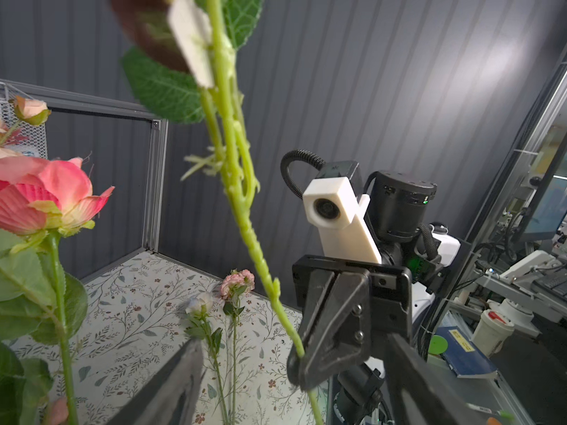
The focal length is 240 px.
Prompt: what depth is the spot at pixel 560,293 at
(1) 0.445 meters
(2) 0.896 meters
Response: (1)

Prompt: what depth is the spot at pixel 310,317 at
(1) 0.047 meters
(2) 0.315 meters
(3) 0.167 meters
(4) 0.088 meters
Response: (3)

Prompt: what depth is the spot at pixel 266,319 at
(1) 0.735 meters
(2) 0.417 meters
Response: (1)

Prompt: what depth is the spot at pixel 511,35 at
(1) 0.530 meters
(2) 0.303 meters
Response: (1)

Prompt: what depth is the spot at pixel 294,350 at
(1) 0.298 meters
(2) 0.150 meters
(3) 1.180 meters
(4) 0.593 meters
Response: (2)

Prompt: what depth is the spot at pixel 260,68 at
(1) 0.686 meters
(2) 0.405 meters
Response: (1)

